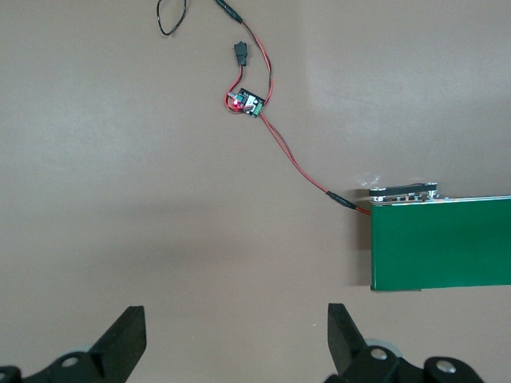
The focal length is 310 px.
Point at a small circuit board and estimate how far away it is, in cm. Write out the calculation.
Location: (247, 99)
Edge pixels: (235, 96), (261, 109)
Apparent span = √((261 − 235)² + (109 − 96)²) = 29 px
Actual span ≈ 5.1 cm
Depth = focal length × actual span ÷ apparent span = 310 × 5.1 ÷ 29 = 54.5 cm
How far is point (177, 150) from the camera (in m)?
0.577
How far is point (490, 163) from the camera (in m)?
0.551
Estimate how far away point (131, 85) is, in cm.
56.3
